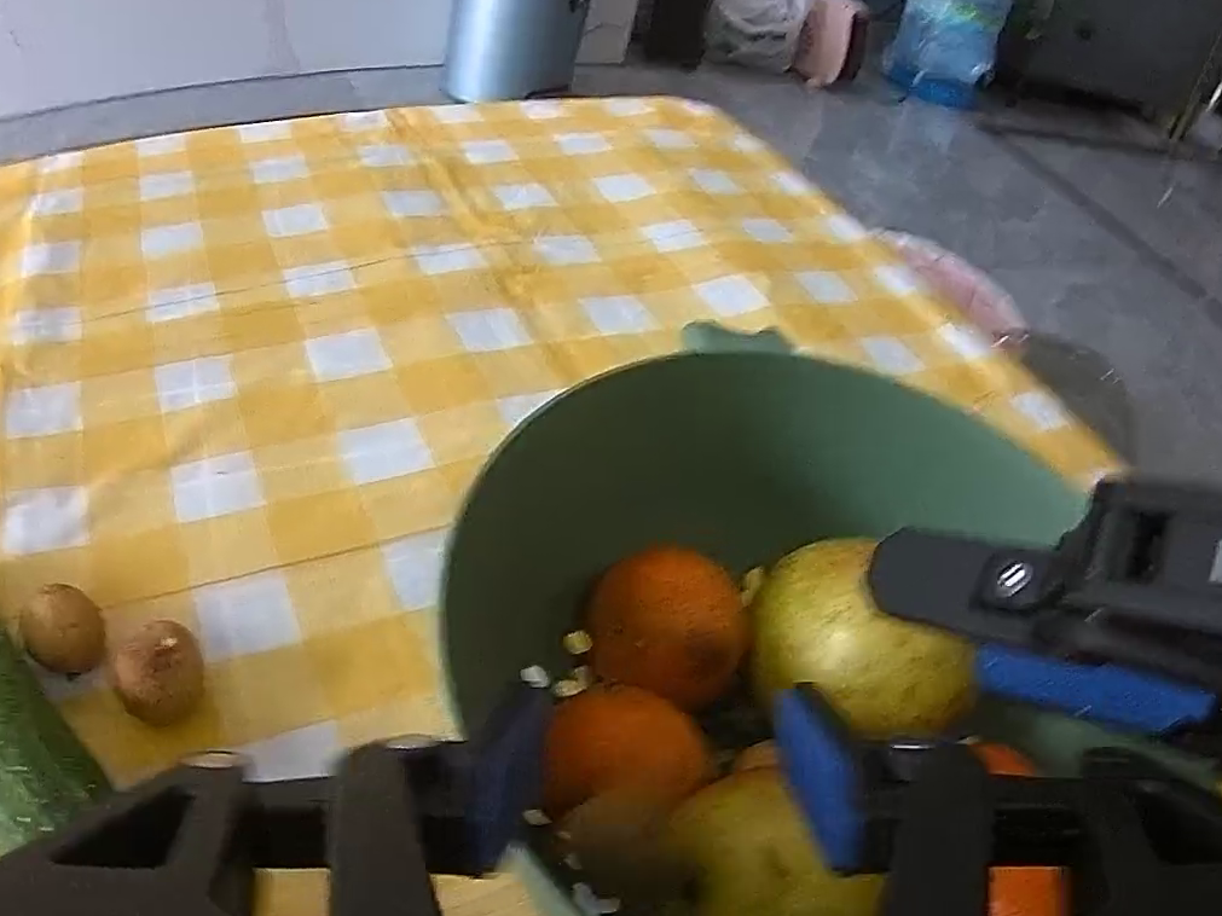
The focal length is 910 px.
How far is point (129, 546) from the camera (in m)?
0.252
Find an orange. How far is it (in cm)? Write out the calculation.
Position in the image: (667, 624)
Endpoints: (591, 595), (746, 649)
Apparent size = sqrt((746 - 591)**2 + (649 - 595)**2) = 164 px
True size ~ 4.5 cm
Distance = focal length * true size / apparent size = 910 * 4.5 / 164 = 25.0 cm
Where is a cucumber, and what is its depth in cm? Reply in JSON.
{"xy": [16, 766], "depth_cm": 16.2}
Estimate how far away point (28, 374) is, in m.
0.289
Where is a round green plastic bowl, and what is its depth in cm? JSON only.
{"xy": [741, 450], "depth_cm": 26.8}
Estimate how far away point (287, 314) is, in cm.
34.8
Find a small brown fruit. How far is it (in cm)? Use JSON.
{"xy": [63, 630], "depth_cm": 20.7}
